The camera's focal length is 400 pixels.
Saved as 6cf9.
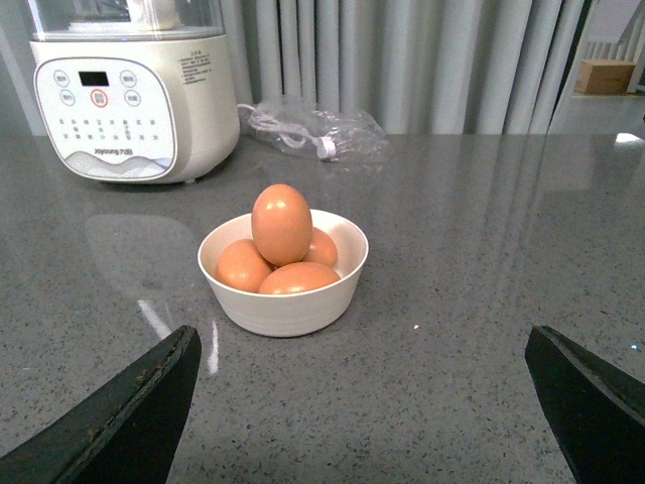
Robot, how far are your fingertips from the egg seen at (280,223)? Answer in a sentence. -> Measured at the fingertips, my distance to the egg seen at (280,223) is 0.167 m.
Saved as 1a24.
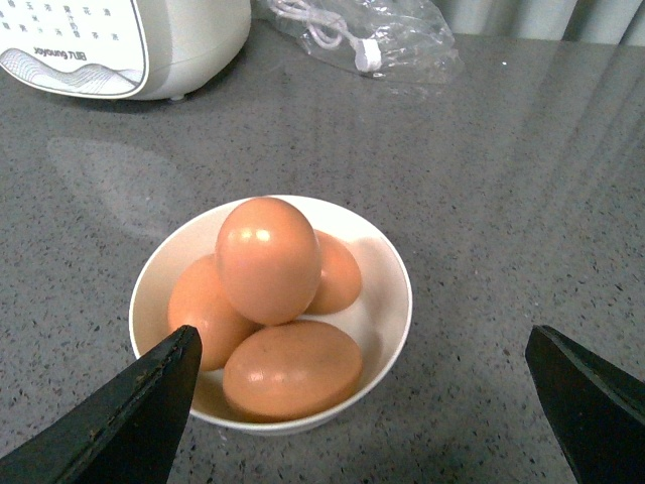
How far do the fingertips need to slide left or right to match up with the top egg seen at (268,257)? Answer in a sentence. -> For the fingers to line up with the top egg seen at (268,257), the hand should shift 0.027 m to the left.
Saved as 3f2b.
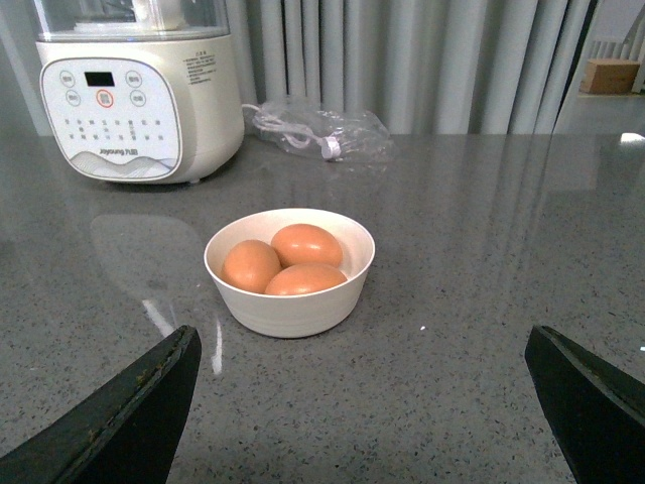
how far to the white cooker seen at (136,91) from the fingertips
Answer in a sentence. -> The white cooker seen at (136,91) lies roughly 0.409 m from the fingertips.
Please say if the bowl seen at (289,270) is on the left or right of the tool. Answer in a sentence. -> Relative to the end effector, the bowl seen at (289,270) falls on the left.
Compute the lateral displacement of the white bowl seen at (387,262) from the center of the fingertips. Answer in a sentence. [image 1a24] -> Centering the tool tip on the white bowl seen at (387,262) calls for a sideways translation of 0.021 m to the right.
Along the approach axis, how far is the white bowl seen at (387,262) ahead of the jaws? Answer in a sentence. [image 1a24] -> The along-axis distance from the fingertips to the white bowl seen at (387,262) works out to 0.081 m.
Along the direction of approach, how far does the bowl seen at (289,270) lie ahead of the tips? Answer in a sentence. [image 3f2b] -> The along-axis distance from the fingertips to the bowl seen at (289,270) works out to 0.142 m.
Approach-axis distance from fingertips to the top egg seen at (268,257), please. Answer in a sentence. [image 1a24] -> Along the gripper's pointing direction, the top egg seen at (268,257) lies ahead of the fingertips by 0.045 m.
